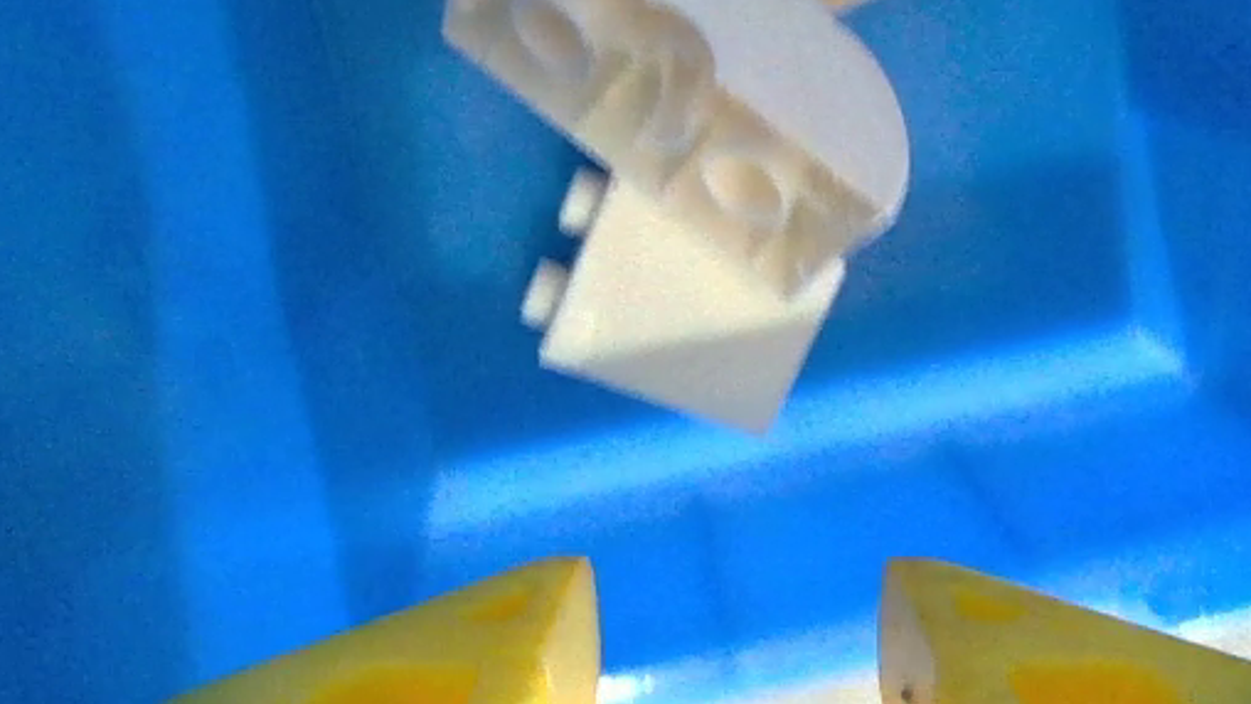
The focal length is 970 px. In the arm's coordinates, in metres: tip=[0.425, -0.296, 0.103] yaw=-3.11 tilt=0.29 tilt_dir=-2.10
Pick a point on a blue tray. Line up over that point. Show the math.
Blue tray: pixel (1178, 353)
Where the gripper would land: (674, 393)
Offset right in the picture ≈ 0.089 m
Offset up in the picture ≈ -0.001 m
Picture right, in the arm's axes = (cos(yaw), sin(yaw)) = (cos(-3.11), sin(-3.11)) = (-1.000, -0.032)
Picture up, in the arm's axes = (-sin(yaw), cos(yaw)) = (0.032, -1.000)
Move = offset right · picture right + offset up · picture up = 0.089 · (-1.000, -0.032) + (-0.001) · (0.032, -1.000) = (-0.089, -0.002) m
Goal = tip + move = (0.425, -0.296) + (-0.089, -0.002) = (0.336, -0.298) m
Distance to move = √((-0.089)² + (-0.002)²) = 0.089 m
Lined up before moving (within 0.02 m)? 0.089 ≥ 0.02, so no
